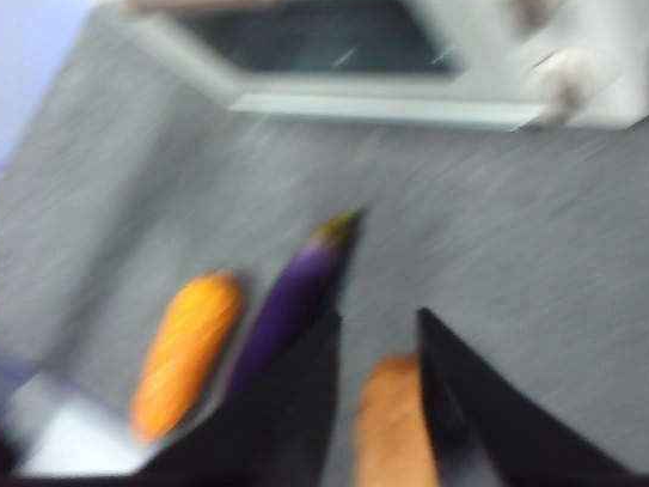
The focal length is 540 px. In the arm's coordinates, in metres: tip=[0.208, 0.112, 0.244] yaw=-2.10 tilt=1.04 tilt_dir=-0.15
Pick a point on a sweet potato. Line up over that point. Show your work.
Sweet potato: at (392, 434)
Spot straight below the gripper: (594, 448)
Offset right in the picture ≈ -0.089 m
Offset up in the picture ≈ 0.004 m
Picture right, in the arm's axes = (cos(yaw), sin(yaw)) = (cos(-2.10), sin(-2.10)) = (-0.505, -0.863)
Picture up, in the arm's axes = (-sin(yaw), cos(yaw)) = (0.863, -0.505)
Move = offset right * picture right + offset up * picture up = -0.089 * (-0.505, -0.863) + 0.004 * (0.863, -0.505) = (0.048, 0.075) m
Goal = tip + move = (0.208, 0.112) + (0.048, 0.075) = (0.256, 0.187) m
Distance to move = sqrt(0.048^2 + 0.075^2) = 0.089 m
Lined up to begin with (within 0.02 m)? 0.089 >= 0.02, so no
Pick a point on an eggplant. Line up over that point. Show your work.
Eggplant: at (289, 300)
Spot straight below the gripper: (594, 448)
Offset right in the picture ≈ -0.175 m
Offset up in the picture ≈ 0.098 m
Picture right, in the arm's axes = (cos(yaw), sin(yaw)) = (cos(-2.10), sin(-2.10)) = (-0.505, -0.863)
Picture up, in the arm's axes = (-sin(yaw), cos(yaw)) = (0.863, -0.505)
Move = offset right * picture right + offset up * picture up = -0.175 * (-0.505, -0.863) + 0.098 * (0.863, -0.505) = (0.173, 0.102) m
Goal = tip + move = (0.208, 0.112) + (0.173, 0.102) = (0.381, 0.214) m
Distance to move = sqrt(0.173^2 + 0.102^2) = 0.201 m
Lined up to begin with (within 0.02 m)? 0.201 >= 0.02, so no
